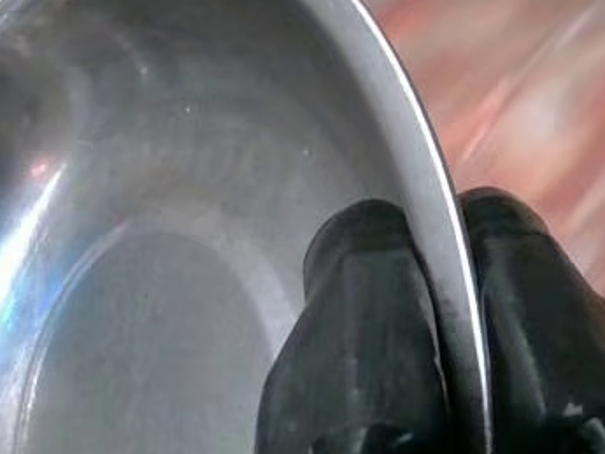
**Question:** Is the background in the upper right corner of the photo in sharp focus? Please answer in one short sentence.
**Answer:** No, the background in the upper right corner is blurred.

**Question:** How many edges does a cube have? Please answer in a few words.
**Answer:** Twelve edges

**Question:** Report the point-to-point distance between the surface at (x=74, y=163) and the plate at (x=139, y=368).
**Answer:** 58mm.

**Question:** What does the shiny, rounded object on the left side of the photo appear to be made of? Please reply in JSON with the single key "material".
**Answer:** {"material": "metal"}

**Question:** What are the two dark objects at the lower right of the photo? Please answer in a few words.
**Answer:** Black gripper fingers

